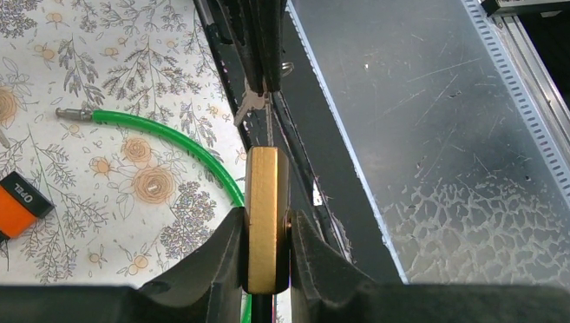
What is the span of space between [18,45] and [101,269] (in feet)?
0.82

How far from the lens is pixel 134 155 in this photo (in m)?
0.38

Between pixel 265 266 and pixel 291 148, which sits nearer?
pixel 265 266

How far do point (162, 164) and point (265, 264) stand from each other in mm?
309

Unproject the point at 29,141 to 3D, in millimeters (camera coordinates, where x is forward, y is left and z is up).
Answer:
(353, 248, 19)

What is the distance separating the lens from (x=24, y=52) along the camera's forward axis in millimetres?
378

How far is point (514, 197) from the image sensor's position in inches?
21.67

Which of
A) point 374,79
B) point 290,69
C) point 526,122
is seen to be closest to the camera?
point 290,69

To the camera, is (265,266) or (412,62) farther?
(412,62)

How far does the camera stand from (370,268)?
430 mm

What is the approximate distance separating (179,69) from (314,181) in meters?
0.21

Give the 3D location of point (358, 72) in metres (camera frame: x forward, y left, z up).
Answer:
(0.524, -0.102, 0.123)

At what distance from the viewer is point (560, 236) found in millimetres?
557

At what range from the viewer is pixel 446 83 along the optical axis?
22.76 inches

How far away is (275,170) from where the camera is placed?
4.56 inches

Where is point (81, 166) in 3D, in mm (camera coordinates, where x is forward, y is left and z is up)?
(362, 202, -5)

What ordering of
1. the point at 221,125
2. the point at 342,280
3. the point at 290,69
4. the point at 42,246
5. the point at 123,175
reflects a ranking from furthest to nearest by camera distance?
the point at 290,69 → the point at 221,125 → the point at 123,175 → the point at 42,246 → the point at 342,280

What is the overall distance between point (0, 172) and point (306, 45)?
37.9cm

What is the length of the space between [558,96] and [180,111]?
654 millimetres

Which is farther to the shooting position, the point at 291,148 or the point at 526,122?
the point at 526,122

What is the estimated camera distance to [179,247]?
1.210 ft

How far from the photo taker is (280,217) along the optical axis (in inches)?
4.57
